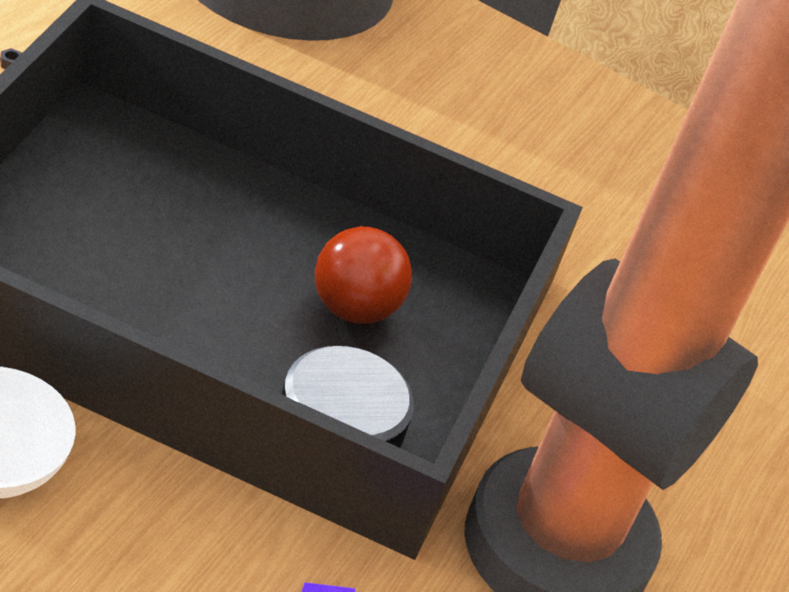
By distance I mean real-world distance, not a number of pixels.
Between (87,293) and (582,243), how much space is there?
38.9 cm

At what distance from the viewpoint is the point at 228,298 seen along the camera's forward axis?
126.5cm

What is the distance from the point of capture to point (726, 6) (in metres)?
2.12

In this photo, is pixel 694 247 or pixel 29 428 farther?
pixel 29 428

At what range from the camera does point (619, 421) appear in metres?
1.02

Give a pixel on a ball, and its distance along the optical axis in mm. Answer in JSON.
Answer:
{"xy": [363, 275], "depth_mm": 1231}

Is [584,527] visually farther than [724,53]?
Yes

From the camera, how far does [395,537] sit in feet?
3.73

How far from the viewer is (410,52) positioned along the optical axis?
152.9 cm

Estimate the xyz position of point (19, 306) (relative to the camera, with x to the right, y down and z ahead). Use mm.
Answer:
(-231, 6, 1133)

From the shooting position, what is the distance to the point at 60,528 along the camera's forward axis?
43.16 inches

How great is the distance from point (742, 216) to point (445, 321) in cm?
39.4

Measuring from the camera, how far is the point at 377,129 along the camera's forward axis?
4.338 ft

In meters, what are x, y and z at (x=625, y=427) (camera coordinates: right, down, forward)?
(0.129, 0.073, 1.024)

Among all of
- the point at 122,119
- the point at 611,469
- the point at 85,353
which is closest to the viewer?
the point at 611,469

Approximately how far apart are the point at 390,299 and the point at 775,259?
365 millimetres

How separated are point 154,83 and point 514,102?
311 mm

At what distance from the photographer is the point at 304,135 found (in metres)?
1.35
